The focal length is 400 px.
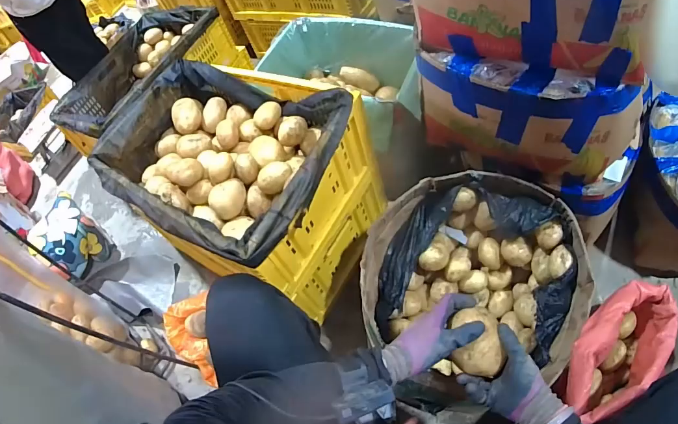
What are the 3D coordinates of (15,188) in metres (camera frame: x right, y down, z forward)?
(-1.612, -0.072, 1.517)

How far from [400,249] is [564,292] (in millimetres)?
383

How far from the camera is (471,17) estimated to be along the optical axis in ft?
1.764

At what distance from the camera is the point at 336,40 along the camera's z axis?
1.195 meters

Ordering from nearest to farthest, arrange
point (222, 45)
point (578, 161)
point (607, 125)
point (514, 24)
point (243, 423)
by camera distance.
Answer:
1. point (243, 423)
2. point (514, 24)
3. point (607, 125)
4. point (578, 161)
5. point (222, 45)

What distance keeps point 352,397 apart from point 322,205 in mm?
467

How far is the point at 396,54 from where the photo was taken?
1.145 meters

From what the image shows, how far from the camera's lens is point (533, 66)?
1.944ft

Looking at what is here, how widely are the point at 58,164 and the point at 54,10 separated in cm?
90.4

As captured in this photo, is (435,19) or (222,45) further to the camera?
(222,45)

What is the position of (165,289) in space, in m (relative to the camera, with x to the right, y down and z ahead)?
(-0.546, 0.260, 1.180)

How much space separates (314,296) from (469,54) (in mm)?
630

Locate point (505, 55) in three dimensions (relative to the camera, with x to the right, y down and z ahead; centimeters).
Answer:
(28.9, -25.3, 59.6)

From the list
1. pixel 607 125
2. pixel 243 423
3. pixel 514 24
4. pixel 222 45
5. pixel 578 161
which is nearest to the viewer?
pixel 243 423

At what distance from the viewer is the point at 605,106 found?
55.3 cm

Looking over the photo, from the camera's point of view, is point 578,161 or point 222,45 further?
point 222,45

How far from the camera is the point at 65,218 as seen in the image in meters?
1.196

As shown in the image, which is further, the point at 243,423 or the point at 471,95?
the point at 471,95

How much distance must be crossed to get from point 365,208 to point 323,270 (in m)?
0.201

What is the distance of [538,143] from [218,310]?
0.610 metres

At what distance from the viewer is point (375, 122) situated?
0.941 metres

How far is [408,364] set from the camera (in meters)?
0.486

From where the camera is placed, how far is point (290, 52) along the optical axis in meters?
1.223
